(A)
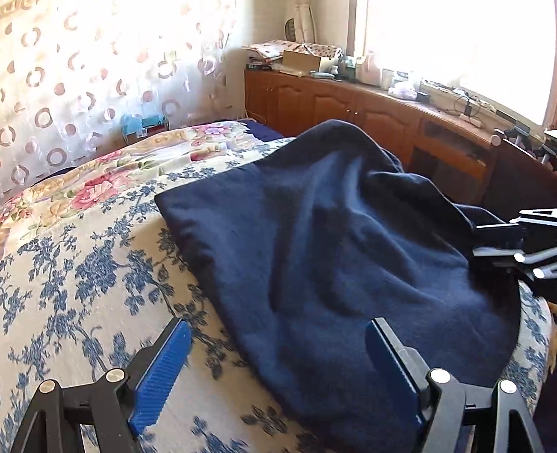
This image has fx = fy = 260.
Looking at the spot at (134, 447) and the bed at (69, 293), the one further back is the bed at (69, 293).
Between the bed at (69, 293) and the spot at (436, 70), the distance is 1803 mm.
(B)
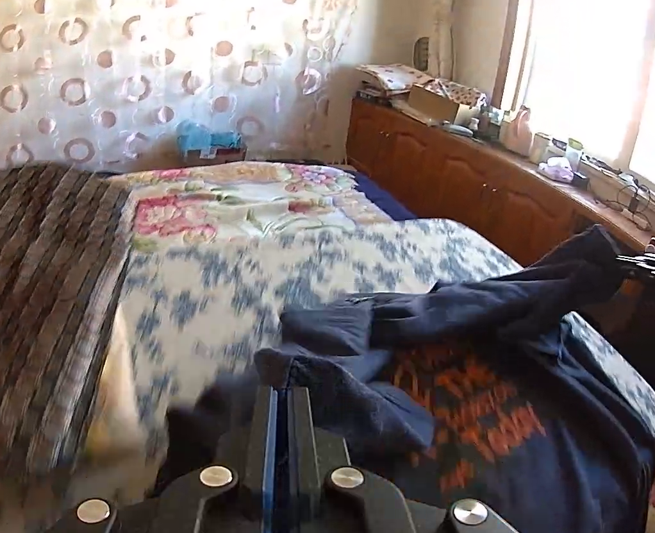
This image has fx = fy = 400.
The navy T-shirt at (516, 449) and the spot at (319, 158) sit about 2208 mm from each other.
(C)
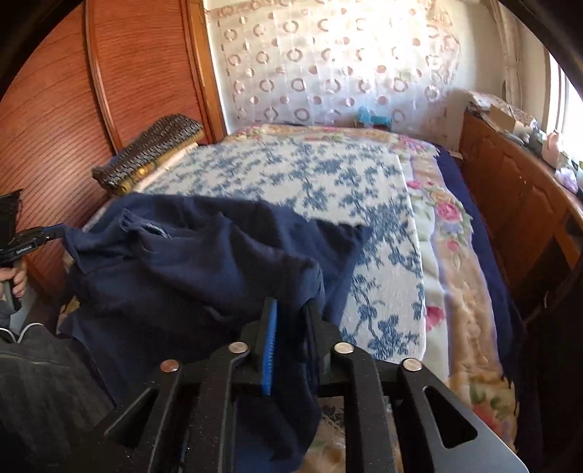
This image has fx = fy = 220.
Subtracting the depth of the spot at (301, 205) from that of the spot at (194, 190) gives 74 mm.
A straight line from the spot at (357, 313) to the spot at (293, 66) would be 2216 mm long.
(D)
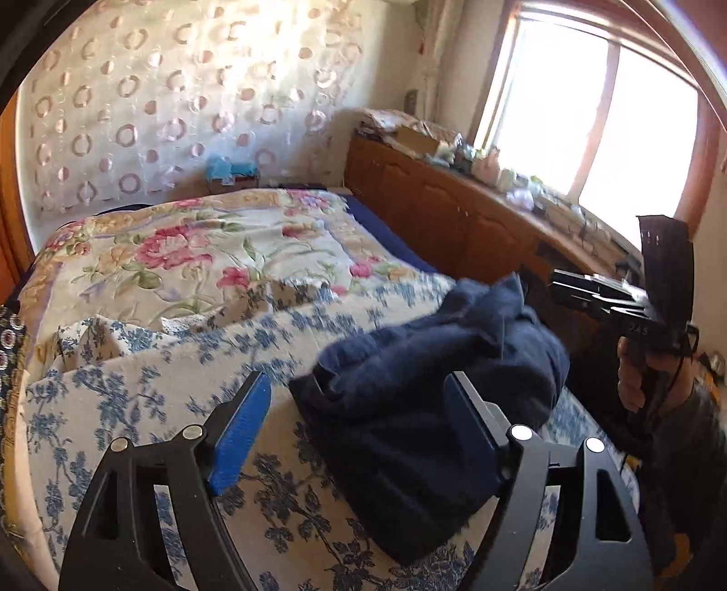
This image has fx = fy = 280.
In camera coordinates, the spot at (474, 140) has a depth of 1444 mm.
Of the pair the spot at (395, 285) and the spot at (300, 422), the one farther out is the spot at (395, 285).
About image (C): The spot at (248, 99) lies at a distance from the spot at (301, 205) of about 2225 mm.
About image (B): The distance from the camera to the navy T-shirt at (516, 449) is 259 mm.
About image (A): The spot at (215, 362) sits 143 mm from the camera.
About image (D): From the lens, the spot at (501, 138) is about 1341 mm away.
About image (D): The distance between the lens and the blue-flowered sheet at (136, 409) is 151 mm.
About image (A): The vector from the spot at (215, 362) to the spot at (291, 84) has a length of 1780 mm.
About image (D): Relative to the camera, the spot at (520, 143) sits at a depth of 1256 mm.
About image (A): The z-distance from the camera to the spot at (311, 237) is 208 mm.
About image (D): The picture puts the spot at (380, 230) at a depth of 1119 mm.
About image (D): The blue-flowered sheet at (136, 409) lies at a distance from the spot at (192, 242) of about 758 mm.
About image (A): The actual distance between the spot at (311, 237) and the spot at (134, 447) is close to 185 mm.
